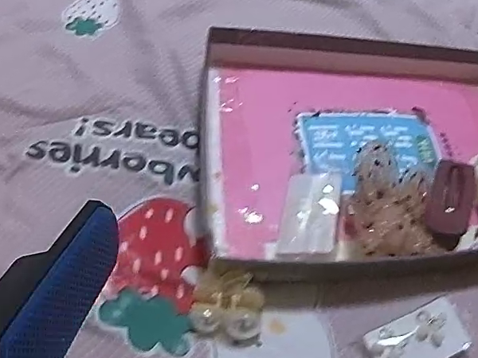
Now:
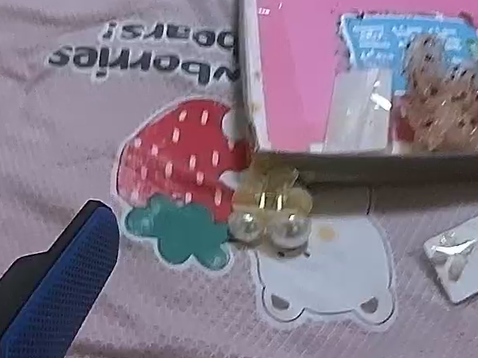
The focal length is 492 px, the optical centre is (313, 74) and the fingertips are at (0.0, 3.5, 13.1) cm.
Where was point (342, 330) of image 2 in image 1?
out of view
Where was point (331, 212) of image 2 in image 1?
[281, 307]
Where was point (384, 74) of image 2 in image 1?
[334, 177]
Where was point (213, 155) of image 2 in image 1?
[177, 252]
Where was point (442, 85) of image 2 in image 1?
[388, 189]
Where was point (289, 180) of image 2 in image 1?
[242, 282]
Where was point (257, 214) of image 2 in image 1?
[214, 311]
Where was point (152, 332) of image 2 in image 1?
out of view
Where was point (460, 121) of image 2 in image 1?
[401, 223]
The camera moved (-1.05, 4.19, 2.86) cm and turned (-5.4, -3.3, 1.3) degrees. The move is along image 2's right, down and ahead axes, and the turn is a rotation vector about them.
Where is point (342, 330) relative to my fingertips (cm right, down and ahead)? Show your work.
Match in image 1: out of view, so can't triangulate
Estimated depth ≈ 22.1 cm
Right of the camera ≈ 1.4 cm
Down from the camera ≈ 12.8 cm
Offset = (right, down, depth) − fingertips = (1.4, 12.8, 22.1) − (0.0, 3.5, 13.1) = (1.4, 9.3, 9.0) cm
Would the fingertips close on that exact spot? no
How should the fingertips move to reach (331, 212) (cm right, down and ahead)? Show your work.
Match in image 1: (281, 307)
Lens distortion: too large to triangulate
Estimated depth ≈ 27.1 cm
Right of the camera ≈ 1.0 cm
Down from the camera ≈ 7.9 cm
Offset = (right, down, depth) − fingertips = (1.0, 7.9, 27.1) − (0.0, 3.5, 13.1) = (1.0, 4.4, 14.0) cm
Would the fingertips close on that exact spot? no
